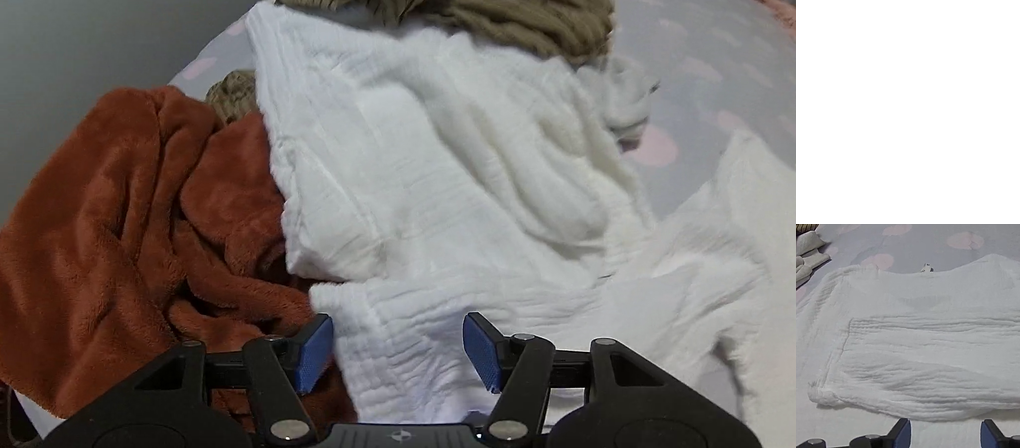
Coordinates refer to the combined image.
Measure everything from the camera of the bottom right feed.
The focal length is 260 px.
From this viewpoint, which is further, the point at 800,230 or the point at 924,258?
the point at 800,230

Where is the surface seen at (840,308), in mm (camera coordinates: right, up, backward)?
(-106, 43, -399)

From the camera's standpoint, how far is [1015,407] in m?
0.210

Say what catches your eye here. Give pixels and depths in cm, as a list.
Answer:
- white crinkled shirt (951, 323): 31.2 cm

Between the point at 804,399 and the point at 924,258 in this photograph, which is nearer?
the point at 804,399

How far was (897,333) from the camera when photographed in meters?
0.330

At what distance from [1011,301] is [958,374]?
0.476 feet

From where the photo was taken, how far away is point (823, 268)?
1.736 feet

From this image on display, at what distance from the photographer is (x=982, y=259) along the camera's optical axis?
0.378 m

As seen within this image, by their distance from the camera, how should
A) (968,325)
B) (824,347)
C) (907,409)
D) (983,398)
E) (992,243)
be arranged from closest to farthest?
(983,398)
(907,409)
(968,325)
(824,347)
(992,243)

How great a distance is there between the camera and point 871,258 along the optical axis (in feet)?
1.643

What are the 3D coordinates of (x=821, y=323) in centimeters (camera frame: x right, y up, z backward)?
(-13.0, 2.1, -38.3)

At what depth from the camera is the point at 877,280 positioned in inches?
16.70

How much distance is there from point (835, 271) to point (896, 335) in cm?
19.7

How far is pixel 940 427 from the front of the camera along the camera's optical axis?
0.775 feet

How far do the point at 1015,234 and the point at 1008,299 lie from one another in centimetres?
20.1

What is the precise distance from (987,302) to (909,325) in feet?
0.348

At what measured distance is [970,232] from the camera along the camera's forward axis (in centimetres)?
48.3
